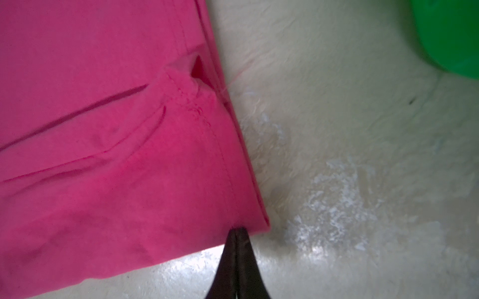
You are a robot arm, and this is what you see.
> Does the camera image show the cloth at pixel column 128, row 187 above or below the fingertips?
above
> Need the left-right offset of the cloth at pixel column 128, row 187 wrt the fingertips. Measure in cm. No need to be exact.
left: 7 cm
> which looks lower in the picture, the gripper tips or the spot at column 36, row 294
the spot at column 36, row 294
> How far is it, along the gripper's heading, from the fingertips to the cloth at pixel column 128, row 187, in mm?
24 mm
